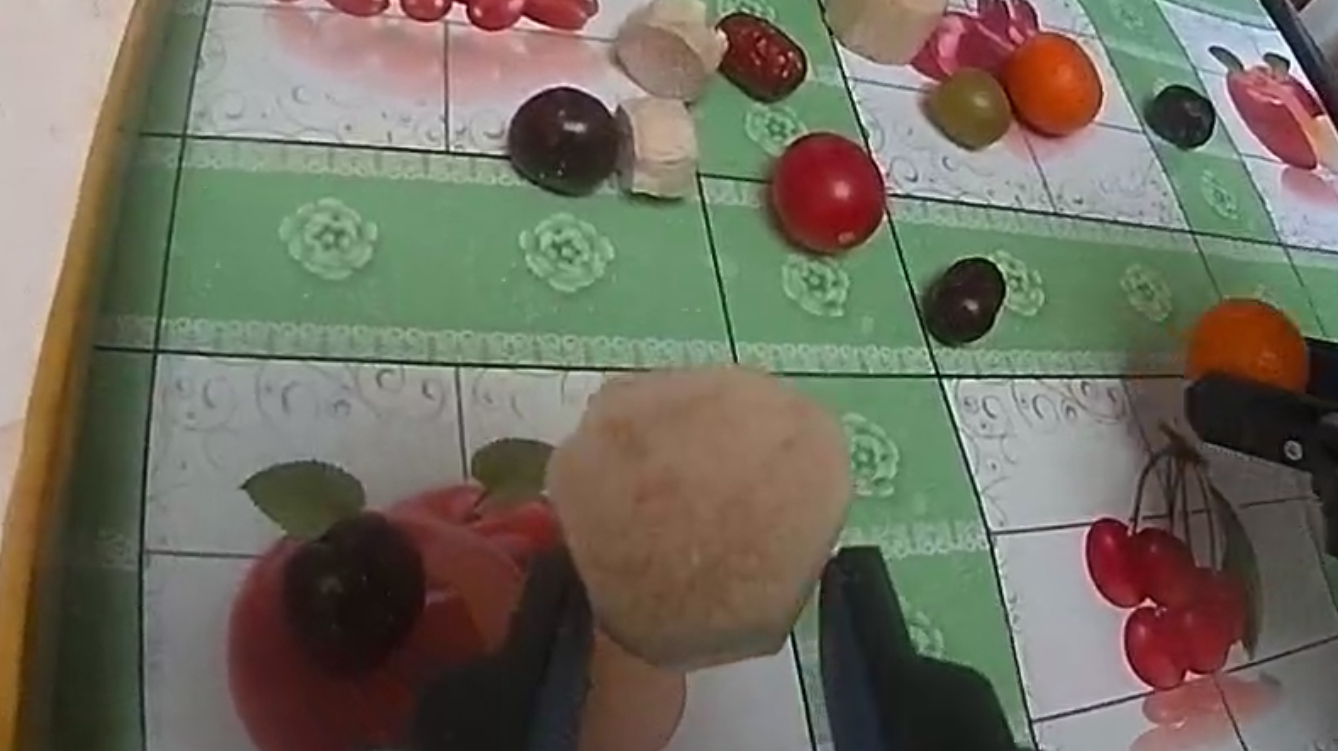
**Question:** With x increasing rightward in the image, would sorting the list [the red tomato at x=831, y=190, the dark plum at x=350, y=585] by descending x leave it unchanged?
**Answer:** yes

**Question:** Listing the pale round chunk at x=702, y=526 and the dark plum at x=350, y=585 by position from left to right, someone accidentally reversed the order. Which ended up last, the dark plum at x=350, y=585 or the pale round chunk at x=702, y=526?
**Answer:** the dark plum

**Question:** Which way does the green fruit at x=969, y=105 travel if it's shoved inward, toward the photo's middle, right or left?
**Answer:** left

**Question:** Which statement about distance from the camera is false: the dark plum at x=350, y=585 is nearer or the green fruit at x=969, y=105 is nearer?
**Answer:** the green fruit is nearer

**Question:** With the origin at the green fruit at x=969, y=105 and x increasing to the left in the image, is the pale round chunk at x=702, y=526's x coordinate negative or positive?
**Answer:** positive

